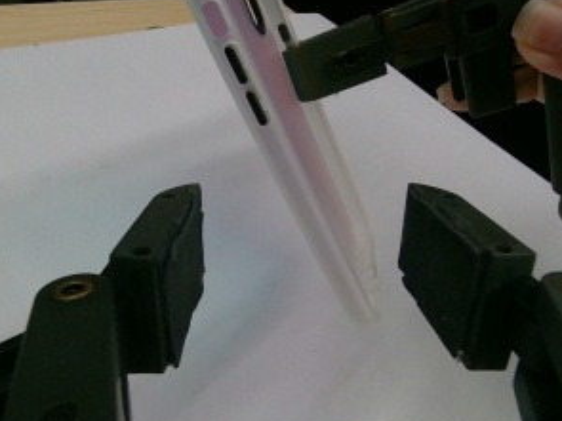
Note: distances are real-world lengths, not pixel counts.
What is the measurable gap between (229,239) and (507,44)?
0.626ft

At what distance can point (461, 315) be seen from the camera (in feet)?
0.28

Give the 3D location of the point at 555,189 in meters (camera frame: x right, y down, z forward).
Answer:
(0.131, -0.010, 0.198)

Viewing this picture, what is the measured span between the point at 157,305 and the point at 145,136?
264 mm

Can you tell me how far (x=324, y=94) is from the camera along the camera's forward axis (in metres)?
0.17

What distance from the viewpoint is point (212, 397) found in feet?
0.68

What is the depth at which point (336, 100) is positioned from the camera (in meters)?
0.45

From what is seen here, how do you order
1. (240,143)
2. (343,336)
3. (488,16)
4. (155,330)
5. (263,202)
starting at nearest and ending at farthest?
(155,330) → (488,16) → (343,336) → (263,202) → (240,143)

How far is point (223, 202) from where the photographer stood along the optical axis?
0.970ft

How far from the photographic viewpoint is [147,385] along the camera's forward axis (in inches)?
7.86

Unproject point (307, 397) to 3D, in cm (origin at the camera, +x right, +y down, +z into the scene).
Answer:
(1.4, 10.2, 22.3)

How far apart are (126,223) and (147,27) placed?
286 mm

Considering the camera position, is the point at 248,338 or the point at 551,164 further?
the point at 248,338

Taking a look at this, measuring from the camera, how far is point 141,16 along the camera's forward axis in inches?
18.11

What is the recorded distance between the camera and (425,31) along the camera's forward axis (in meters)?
0.15

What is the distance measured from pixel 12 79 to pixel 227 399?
0.28m

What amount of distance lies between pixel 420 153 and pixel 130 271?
41.1 centimetres

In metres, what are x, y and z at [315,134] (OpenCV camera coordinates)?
(0.015, -0.032, 0.177)

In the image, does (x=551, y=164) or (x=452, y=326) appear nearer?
(x=452, y=326)

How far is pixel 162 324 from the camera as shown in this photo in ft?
0.24

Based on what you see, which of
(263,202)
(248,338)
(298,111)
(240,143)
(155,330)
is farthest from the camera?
(240,143)

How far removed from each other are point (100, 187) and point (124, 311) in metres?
0.22
